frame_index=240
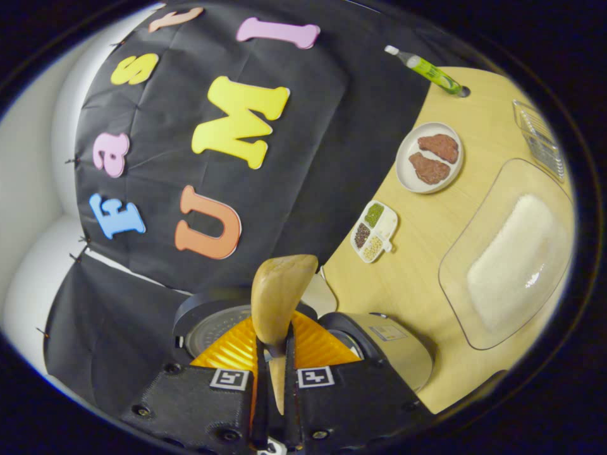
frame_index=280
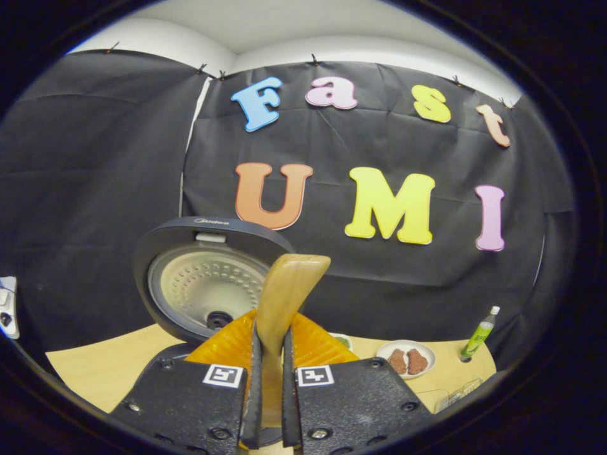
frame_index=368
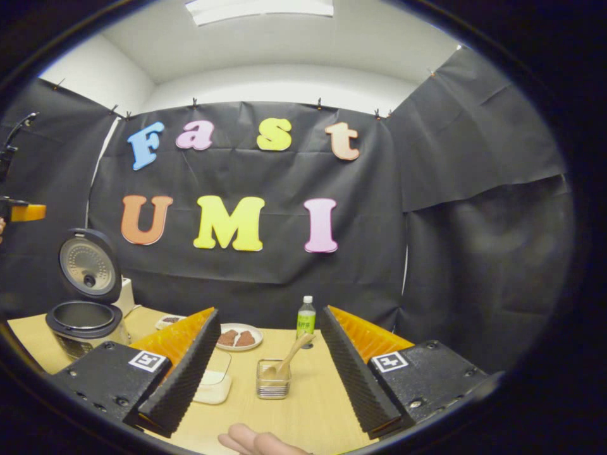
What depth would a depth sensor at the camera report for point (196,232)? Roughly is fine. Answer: About 93 centimetres.
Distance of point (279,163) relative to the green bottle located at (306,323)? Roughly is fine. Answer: They're about 87 centimetres apart.
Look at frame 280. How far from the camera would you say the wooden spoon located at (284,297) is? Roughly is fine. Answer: The camera is 10 centimetres from the wooden spoon located at (284,297).
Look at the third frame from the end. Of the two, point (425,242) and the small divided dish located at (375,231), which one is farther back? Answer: The small divided dish located at (375,231), by depth.
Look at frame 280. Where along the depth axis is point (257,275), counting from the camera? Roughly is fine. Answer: 18 centimetres from the camera.
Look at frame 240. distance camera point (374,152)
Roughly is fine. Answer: Estimated at 67 centimetres.
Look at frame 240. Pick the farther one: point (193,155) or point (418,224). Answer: Farther: point (193,155)
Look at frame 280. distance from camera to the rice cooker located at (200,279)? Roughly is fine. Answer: Somewhere near 19 centimetres.
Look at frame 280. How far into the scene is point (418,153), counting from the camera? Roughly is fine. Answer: The camera is 68 centimetres from point (418,153).
